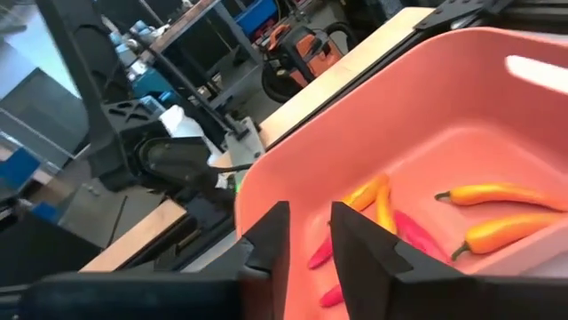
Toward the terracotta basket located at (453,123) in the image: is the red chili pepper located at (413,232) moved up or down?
up

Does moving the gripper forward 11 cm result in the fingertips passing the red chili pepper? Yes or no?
yes

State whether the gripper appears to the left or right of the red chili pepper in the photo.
left

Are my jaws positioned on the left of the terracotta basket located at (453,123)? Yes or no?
yes

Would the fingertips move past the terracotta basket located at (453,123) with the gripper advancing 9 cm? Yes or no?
no

